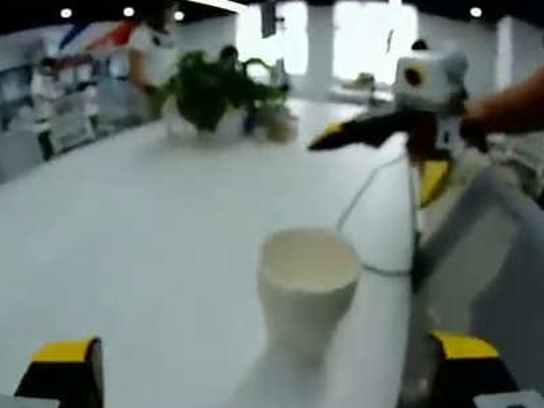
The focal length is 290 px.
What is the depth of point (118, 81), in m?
4.409
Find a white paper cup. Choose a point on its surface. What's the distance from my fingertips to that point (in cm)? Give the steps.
Where the fingertips would meet: at (252, 329), depth ~ 12.4 cm
White paper cup: at (310, 270), depth ~ 18.1 cm
Ahead = object depth - fingertip depth = 18.1 - 12.4 = 5.7 cm
Right of the fingertips ~ 3.7 cm
Down from the fingertips ~ -1.7 cm
Straight-line distance = sqrt(ahead**2 + right**2 + down**2) = sqrt(5.7**2 + 3.7**2 + (-1.7)**2) = 7.0 cm
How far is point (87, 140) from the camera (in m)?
2.671
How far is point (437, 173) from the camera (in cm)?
21.1
